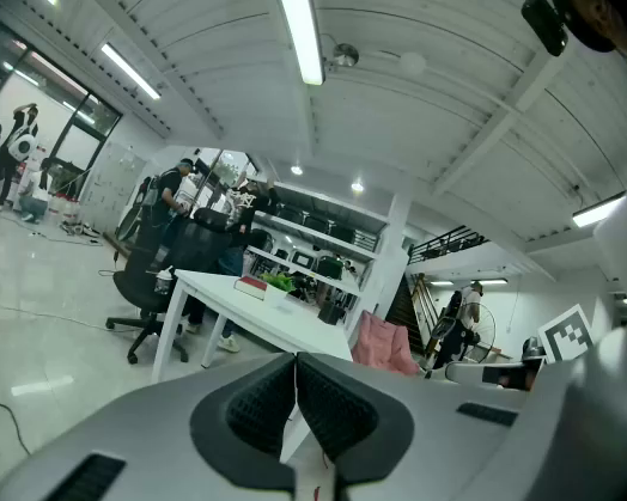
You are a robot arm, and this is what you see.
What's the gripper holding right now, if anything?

Nothing, no object in the jaws

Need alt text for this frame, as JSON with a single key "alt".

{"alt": "Wide-angle gripper view of a bright workshop with a white table, shelves, an office chair and several people"}

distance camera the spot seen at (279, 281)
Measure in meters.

roughly 0.85 m

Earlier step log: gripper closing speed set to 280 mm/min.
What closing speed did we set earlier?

The closing speed was set to 280 mm/min.

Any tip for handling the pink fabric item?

Pinch a fold of the fabric and lift slowly so it doesn't snag.

